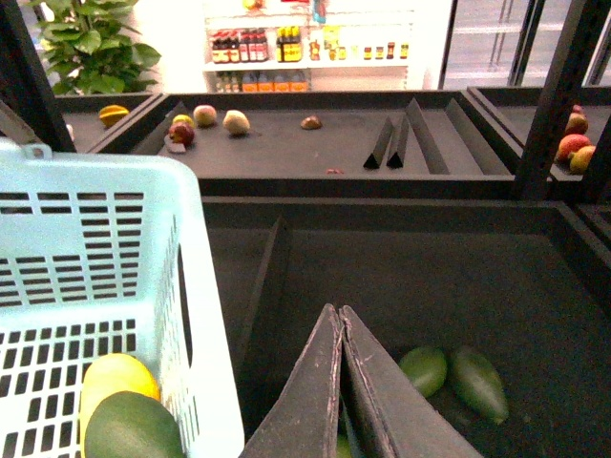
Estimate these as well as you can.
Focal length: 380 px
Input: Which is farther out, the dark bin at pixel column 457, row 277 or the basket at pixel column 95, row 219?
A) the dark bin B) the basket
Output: A
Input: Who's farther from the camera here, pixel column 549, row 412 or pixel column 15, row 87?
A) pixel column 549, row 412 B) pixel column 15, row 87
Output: B
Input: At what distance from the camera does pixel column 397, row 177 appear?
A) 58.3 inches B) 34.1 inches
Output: B
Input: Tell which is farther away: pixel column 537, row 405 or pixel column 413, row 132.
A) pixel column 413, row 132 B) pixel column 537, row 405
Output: A
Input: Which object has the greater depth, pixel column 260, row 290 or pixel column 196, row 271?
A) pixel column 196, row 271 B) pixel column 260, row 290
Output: B
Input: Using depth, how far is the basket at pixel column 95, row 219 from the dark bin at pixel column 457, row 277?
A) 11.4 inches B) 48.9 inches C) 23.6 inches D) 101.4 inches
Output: C
